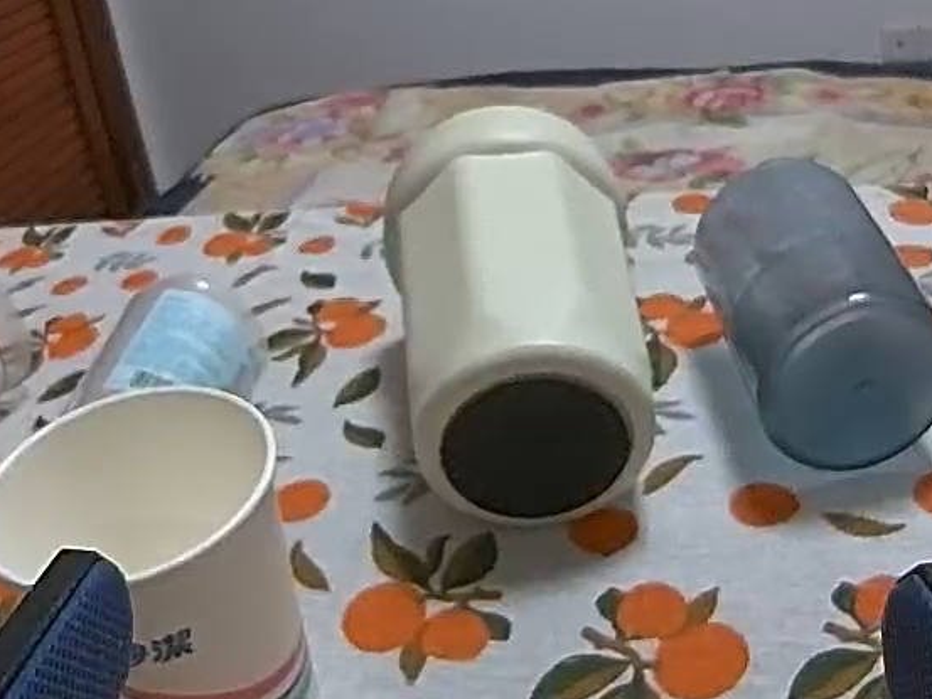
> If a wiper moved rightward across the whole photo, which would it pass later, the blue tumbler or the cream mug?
The blue tumbler
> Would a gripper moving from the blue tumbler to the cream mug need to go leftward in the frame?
Yes
